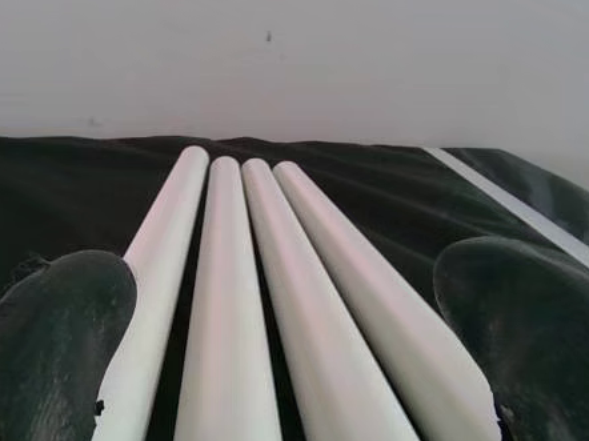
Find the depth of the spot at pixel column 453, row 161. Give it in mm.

Roughly 648 millimetres from the viewpoint.

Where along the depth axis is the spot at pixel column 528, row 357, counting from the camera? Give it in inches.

Its depth is about 3.1 inches.

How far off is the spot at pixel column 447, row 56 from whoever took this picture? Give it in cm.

Somewhere near 64.6 centimetres.

